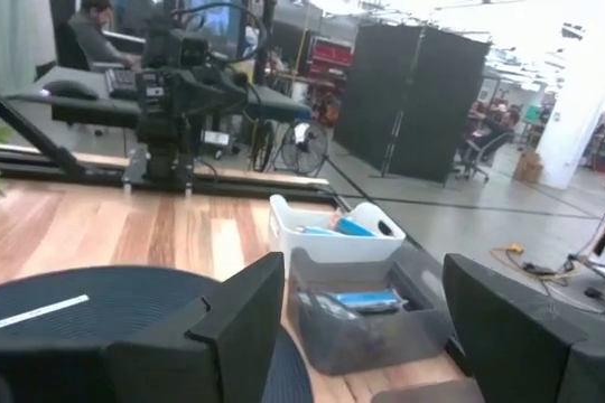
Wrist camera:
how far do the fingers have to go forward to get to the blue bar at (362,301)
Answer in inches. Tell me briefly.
Around 12.1 in forward.
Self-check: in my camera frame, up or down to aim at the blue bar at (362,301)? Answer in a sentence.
Head down to aim at the blue bar at (362,301).
